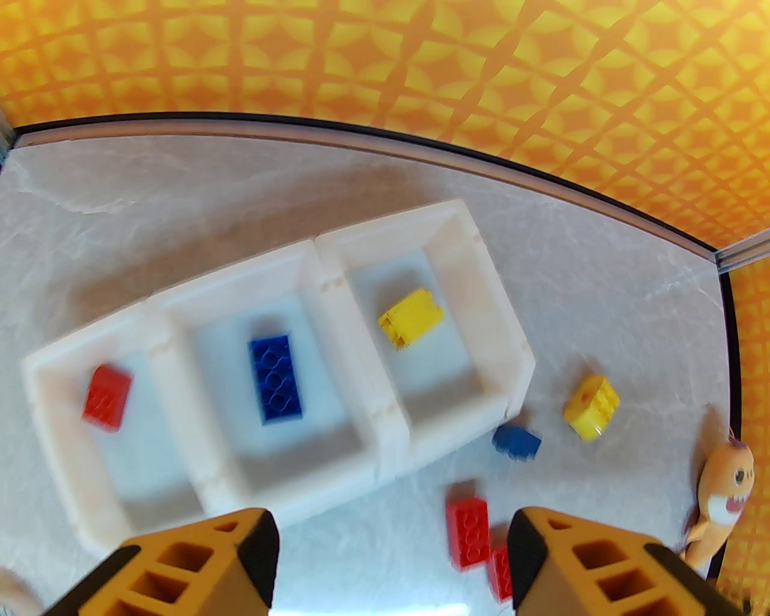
As viewed by the camera, the blue lego located at (271, 356) sits, relative to the gripper fingers, on the left.
The yellow lego located at (415, 315) and the red lego located at (108, 390) differ in distance from the gripper's fingertips, and the closer object is the yellow lego.
